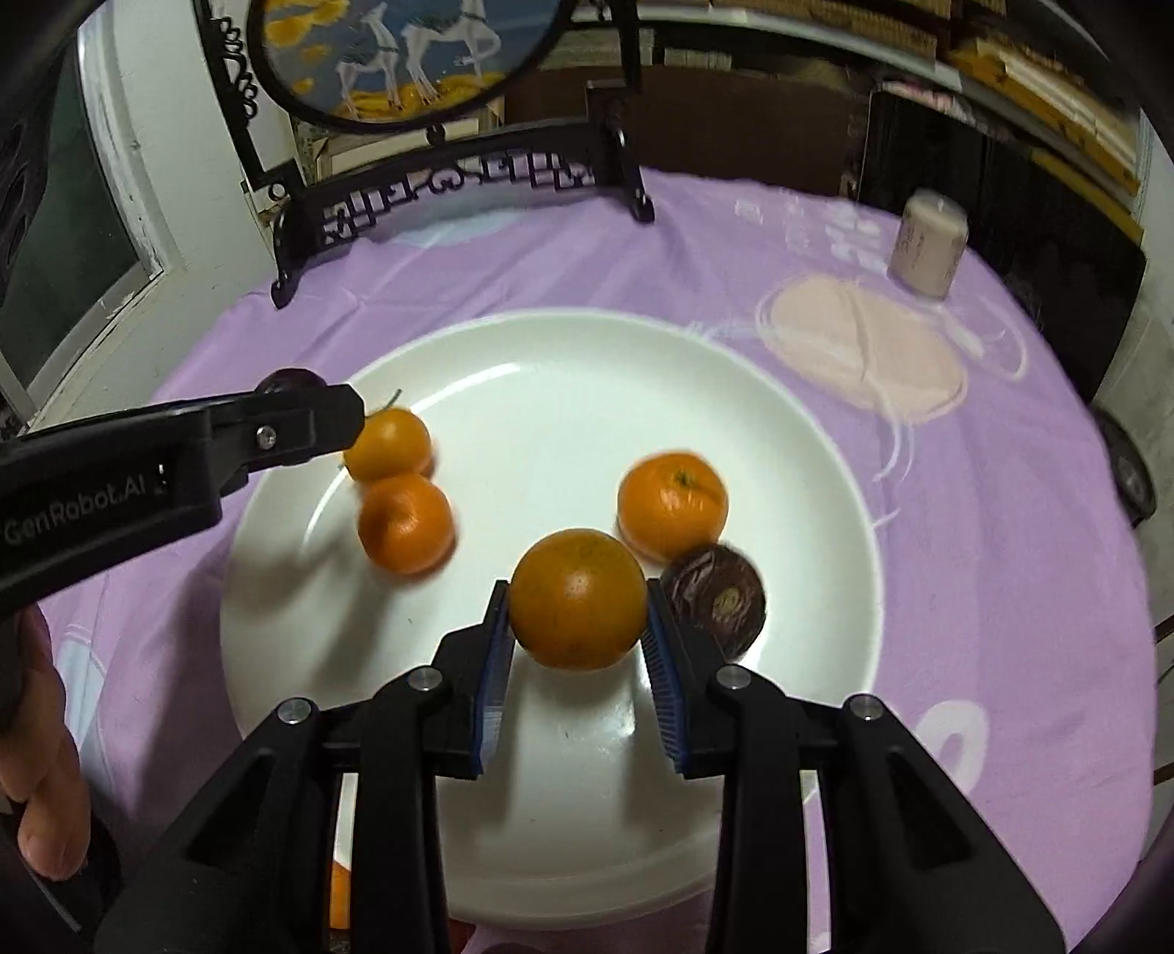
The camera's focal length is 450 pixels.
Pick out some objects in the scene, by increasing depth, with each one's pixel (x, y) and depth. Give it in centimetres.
1. white plate: [536, 420]; 21.7 cm
2. black decorative stand: [312, 220]; 36.6 cm

